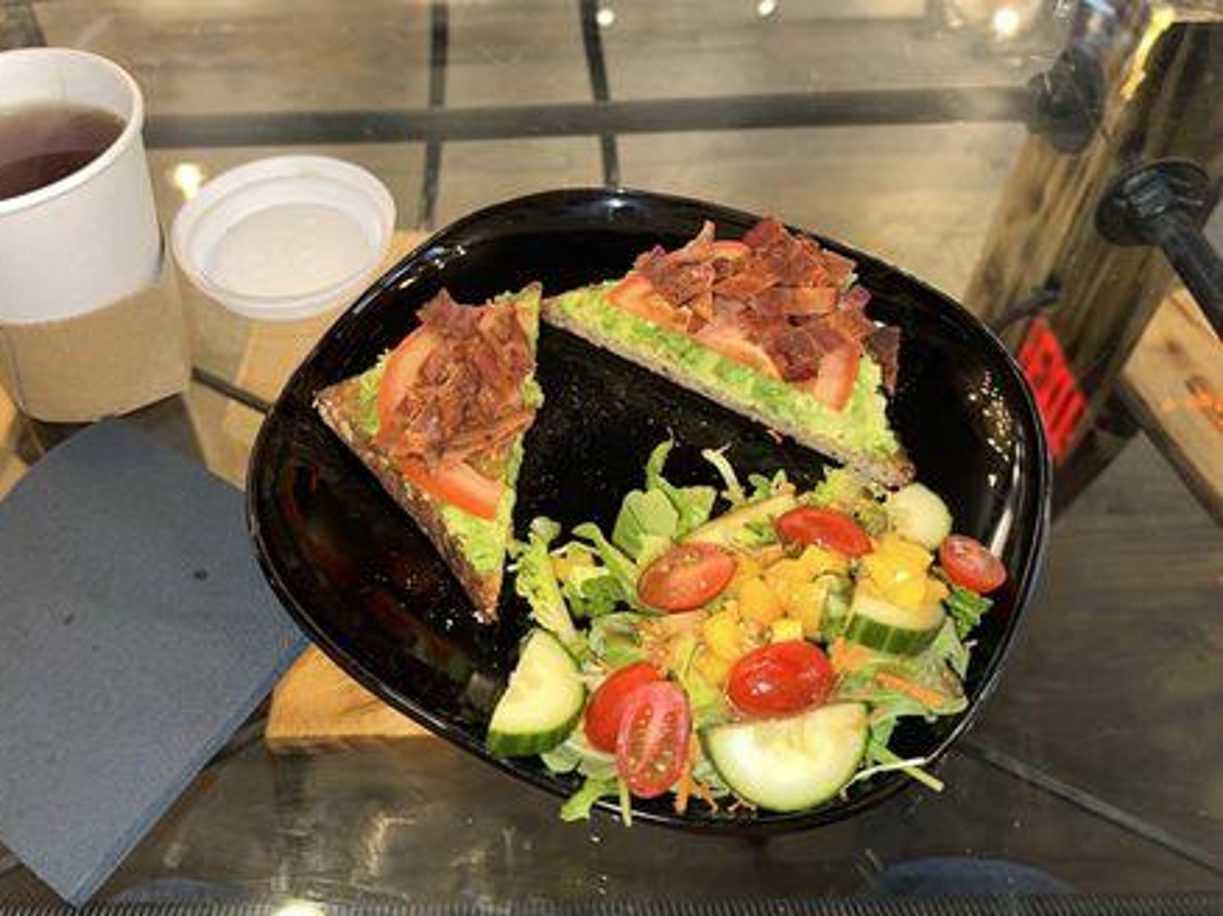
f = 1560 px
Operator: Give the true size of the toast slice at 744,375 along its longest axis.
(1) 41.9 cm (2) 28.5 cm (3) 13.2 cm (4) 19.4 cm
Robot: (3)
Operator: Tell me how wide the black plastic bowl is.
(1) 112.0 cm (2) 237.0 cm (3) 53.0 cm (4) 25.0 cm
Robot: (4)
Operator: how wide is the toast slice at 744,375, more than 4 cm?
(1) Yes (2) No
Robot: (1)
